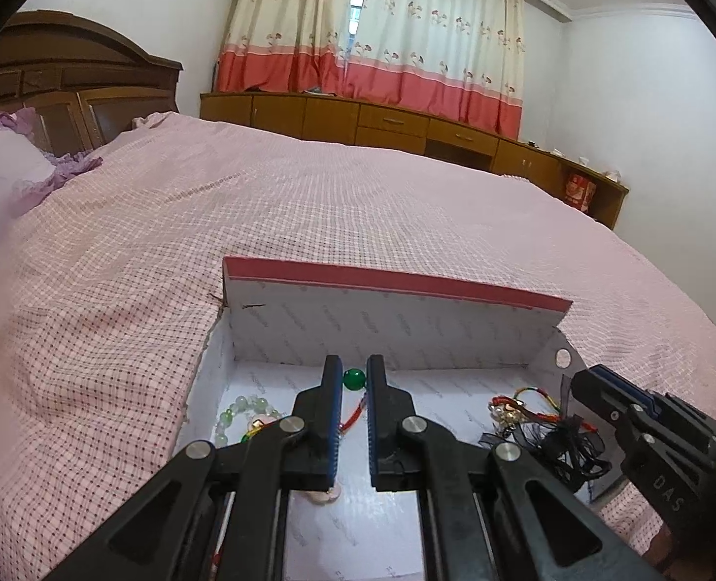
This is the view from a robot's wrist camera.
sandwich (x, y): Not in the image
